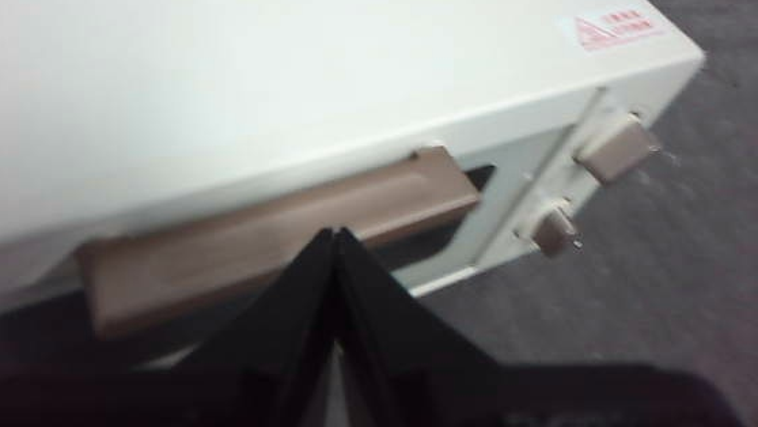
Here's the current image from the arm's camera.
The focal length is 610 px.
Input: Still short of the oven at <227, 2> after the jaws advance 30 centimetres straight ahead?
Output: No.
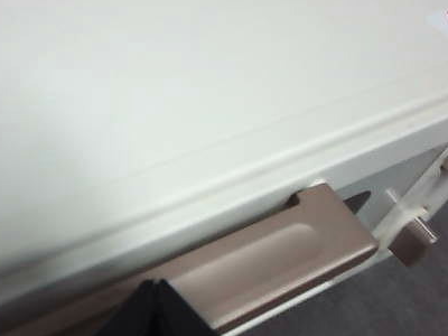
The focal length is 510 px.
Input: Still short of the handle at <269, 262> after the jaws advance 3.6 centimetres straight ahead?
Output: No.
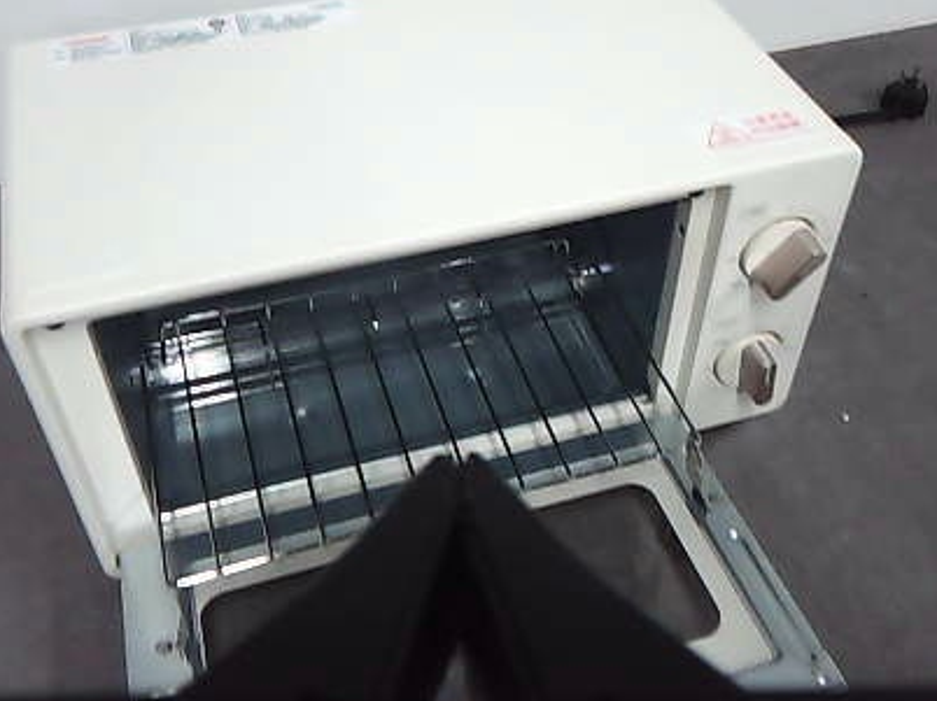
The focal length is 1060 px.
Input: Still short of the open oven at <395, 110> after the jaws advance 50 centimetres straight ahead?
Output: No.
